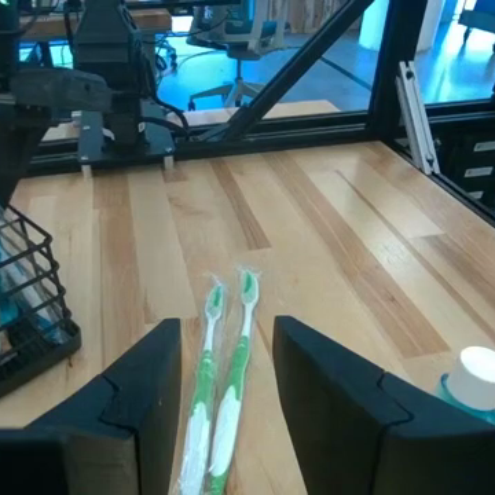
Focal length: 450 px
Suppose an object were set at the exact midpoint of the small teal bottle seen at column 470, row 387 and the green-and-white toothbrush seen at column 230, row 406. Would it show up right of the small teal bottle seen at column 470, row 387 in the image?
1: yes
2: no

2: no

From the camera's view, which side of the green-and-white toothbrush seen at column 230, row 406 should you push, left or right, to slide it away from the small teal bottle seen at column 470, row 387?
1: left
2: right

2: right

